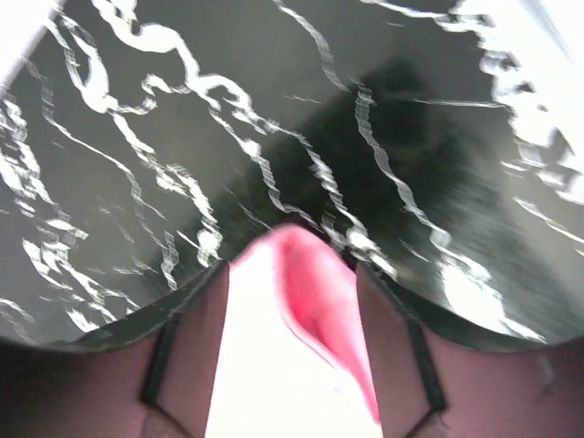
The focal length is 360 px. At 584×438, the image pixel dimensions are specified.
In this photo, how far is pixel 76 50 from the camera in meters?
0.188

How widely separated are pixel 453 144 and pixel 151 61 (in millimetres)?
152

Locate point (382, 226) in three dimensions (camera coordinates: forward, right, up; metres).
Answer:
(0.172, 0.042, -0.002)

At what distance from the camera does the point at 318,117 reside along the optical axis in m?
0.166

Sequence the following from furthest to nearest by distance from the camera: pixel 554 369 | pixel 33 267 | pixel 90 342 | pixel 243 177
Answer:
pixel 33 267 > pixel 243 177 > pixel 90 342 > pixel 554 369

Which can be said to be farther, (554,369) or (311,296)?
(311,296)

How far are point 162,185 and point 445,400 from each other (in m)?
0.174

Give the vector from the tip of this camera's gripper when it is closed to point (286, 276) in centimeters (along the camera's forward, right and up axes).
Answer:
(3.7, -0.3, -0.9)

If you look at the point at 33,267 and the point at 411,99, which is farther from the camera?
the point at 33,267

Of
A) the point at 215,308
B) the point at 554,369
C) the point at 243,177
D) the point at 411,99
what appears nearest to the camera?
the point at 554,369

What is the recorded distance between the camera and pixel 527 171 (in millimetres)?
150

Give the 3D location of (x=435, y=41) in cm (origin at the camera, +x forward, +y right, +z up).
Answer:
(14.7, 5.8, 7.5)

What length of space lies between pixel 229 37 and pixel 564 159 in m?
0.156

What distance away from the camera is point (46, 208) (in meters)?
0.221

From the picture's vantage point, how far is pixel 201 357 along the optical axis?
0.108 metres

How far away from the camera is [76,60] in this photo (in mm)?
190

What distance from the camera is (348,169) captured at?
0.554 ft

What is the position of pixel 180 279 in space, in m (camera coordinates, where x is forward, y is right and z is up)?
(0.209, -0.068, -0.033)

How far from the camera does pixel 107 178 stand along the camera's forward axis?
204mm

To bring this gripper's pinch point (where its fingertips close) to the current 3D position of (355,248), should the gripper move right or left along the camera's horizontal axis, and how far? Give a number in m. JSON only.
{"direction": "right", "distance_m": 0.031}

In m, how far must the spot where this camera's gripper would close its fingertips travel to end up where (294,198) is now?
0.044

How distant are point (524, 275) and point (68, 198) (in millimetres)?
250

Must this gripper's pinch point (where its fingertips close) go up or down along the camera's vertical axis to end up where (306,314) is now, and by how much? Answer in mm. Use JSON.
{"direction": "down", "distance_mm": 29}

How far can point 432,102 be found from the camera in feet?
0.500

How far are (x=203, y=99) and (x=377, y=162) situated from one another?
3.59 inches

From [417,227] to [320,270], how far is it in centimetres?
5.1

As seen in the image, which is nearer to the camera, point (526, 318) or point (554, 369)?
point (554, 369)
